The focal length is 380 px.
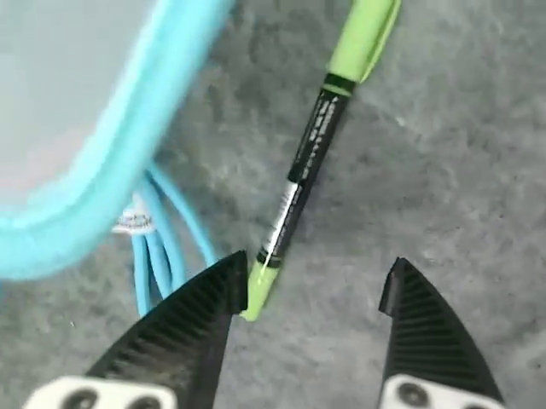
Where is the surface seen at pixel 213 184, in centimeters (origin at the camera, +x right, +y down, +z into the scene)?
(-2.7, -0.8, 15.1)

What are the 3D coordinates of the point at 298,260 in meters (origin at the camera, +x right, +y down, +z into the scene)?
(0.007, 0.023, 0.160)

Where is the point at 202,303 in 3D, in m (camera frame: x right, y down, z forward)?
(-0.021, 0.027, 0.103)

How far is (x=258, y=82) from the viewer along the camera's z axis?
0.142 meters

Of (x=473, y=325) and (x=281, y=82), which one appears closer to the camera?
(x=281, y=82)

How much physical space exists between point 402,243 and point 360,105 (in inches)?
2.30

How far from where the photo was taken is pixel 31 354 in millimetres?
172

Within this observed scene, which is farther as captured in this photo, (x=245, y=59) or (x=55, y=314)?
(x=55, y=314)

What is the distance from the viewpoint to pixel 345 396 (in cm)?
17.7

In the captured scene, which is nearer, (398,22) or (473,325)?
(398,22)

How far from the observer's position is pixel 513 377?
174 mm

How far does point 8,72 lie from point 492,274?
20.6 centimetres

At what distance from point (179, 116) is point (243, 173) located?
3.2 centimetres

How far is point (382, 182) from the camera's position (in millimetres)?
152

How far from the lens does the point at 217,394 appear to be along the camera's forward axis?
177 mm

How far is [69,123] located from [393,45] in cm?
12.3

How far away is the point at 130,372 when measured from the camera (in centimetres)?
8.0

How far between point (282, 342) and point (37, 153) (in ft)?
0.412

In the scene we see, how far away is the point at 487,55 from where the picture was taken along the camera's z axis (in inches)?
5.50

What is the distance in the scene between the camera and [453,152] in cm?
14.9

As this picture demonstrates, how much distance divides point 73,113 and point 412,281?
134mm
